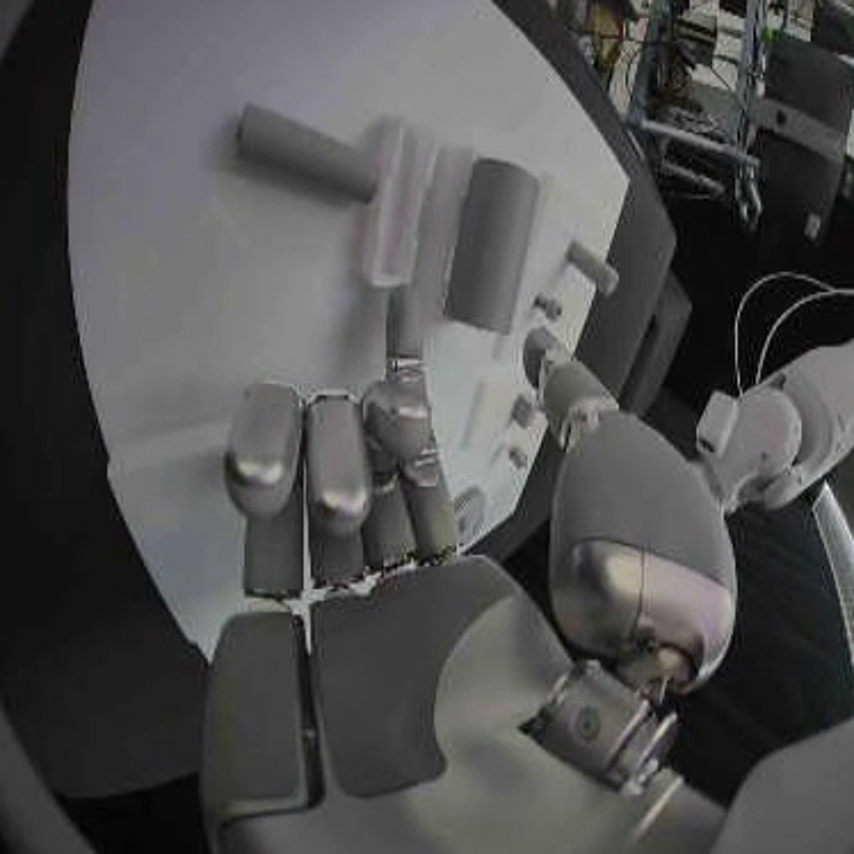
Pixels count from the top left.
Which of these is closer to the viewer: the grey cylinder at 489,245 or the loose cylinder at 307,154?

loose cylinder

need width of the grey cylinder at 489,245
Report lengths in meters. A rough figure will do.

0.03

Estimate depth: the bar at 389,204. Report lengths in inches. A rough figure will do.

4

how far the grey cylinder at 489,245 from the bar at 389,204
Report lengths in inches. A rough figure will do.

2

